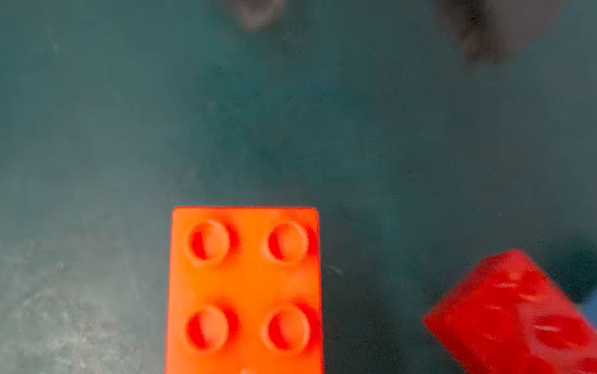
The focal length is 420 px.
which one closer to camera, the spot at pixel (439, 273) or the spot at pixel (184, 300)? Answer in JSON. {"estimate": "spot at pixel (184, 300)"}
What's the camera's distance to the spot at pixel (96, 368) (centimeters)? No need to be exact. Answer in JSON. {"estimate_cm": 15}
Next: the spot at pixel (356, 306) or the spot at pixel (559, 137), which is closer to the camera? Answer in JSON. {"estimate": "spot at pixel (356, 306)"}
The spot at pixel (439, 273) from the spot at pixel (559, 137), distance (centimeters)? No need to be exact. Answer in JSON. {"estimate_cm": 8}
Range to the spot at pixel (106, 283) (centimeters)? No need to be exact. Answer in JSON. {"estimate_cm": 16}
